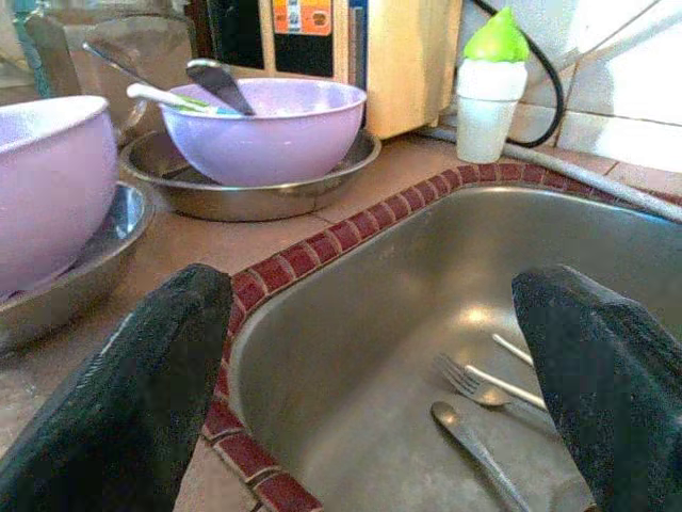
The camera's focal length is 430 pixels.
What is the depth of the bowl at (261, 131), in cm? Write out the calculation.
Actual size: about 12.1 cm
Edges: (171, 136), (358, 127)
Size in pixels = sqrt((358 - 171)^2 + (136 - 127)^2) = 187 px
Depth = focal length * actual size / size in pixels = 430 * 12.1 / 187 = 27.8 cm
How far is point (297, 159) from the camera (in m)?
0.264
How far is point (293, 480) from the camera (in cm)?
13.0
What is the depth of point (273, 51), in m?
0.389
